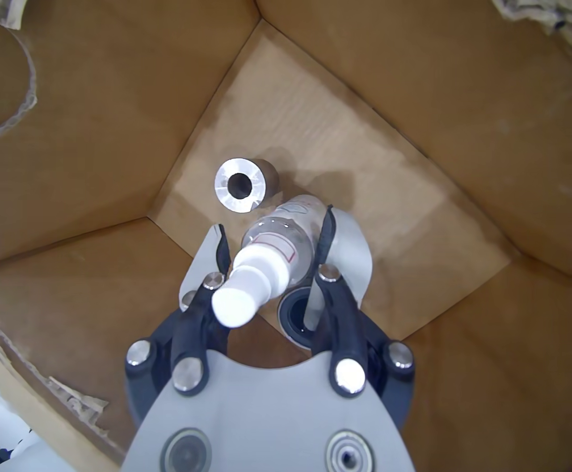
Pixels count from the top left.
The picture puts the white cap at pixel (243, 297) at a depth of 7.4 centimeters.
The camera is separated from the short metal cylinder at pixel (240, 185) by 15.5 centimeters.
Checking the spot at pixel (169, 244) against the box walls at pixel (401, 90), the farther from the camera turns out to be the spot at pixel (169, 244).
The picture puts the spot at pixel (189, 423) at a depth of 4.8 centimeters.
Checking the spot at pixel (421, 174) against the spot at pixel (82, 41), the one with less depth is the spot at pixel (82, 41).
